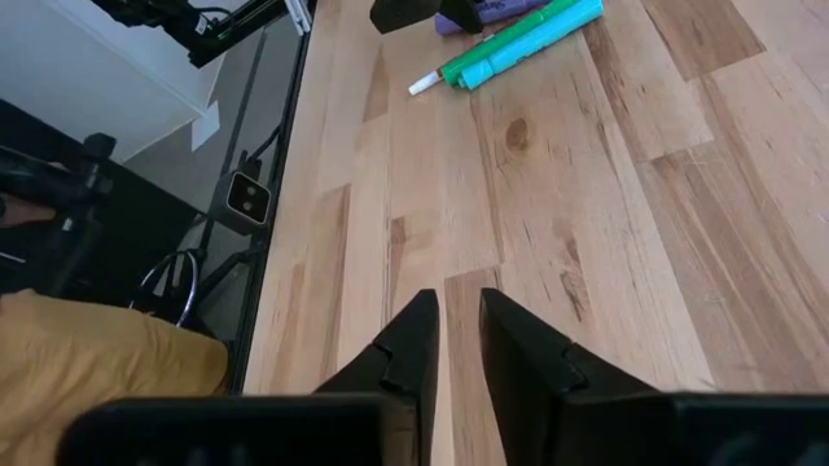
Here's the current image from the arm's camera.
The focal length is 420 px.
Operator check: the green marker at (534, 20) left or right of TCP? Right.
How far ahead of your fingertips is the green marker at (534, 20), counting only the way the gripper faces? A rough figure will do. Say it as you would aloud. Eleven inches.
Is moving up or moving down in the wrist cam view what aims the gripper at the green marker at (534, 20)? Up.
